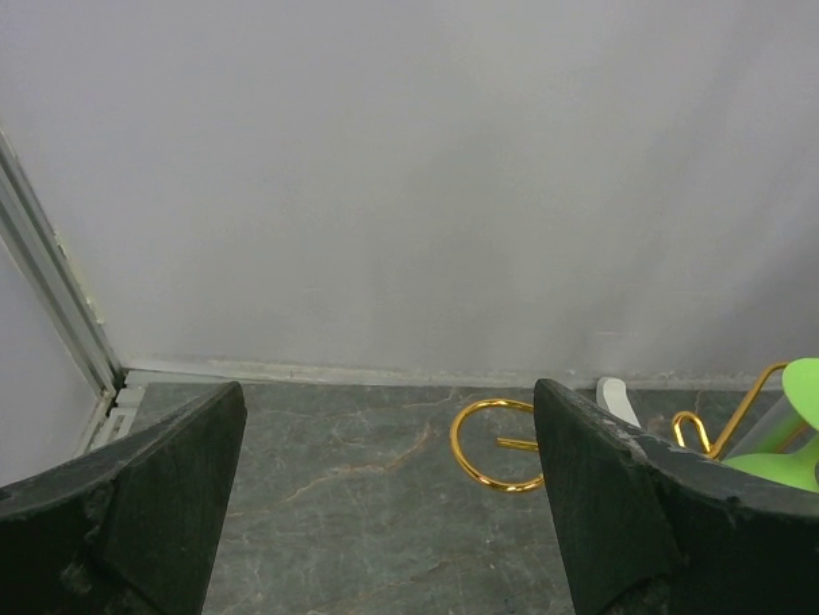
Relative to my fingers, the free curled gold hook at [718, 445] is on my right.
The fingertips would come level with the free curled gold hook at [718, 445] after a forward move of 4.3 cm.
